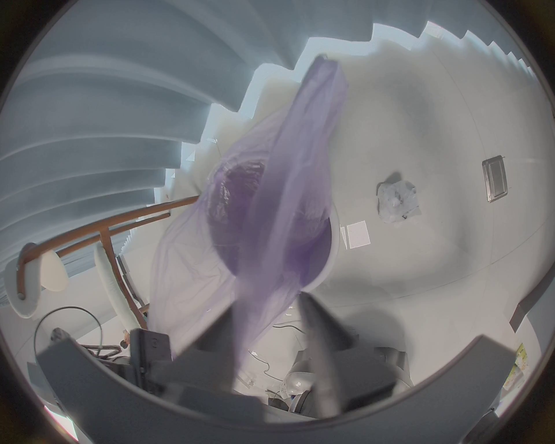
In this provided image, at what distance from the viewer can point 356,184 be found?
349mm

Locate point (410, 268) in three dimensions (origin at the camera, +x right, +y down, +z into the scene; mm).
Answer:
(385, 132, 331)

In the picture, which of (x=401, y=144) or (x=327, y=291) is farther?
(x=327, y=291)

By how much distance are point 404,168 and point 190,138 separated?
0.647 meters

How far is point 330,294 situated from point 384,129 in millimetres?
512

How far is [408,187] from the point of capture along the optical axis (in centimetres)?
24.2

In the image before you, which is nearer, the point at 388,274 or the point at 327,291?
the point at 388,274

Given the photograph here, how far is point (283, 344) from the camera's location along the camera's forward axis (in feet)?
2.086

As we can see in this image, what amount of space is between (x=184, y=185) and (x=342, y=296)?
0.792 m

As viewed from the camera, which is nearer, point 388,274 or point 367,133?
point 367,133

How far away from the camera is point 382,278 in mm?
374

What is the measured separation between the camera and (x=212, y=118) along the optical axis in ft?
1.514

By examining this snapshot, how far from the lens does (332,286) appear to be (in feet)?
1.477

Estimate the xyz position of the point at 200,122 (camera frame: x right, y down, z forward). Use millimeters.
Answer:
(-265, -346, 427)

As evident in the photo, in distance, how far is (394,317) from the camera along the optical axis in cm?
37.8

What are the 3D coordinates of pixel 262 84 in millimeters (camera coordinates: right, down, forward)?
(-43, -426, 360)

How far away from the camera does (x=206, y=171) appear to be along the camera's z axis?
0.539 m

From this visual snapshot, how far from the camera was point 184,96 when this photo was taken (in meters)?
0.322

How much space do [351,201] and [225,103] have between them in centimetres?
44.3

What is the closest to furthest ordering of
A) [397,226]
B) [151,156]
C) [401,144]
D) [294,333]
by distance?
[401,144] → [397,226] → [151,156] → [294,333]

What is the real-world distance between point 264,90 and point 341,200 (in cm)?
40.2

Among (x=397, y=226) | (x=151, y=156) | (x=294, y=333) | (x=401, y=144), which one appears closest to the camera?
(x=401, y=144)

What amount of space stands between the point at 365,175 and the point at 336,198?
0.095 meters
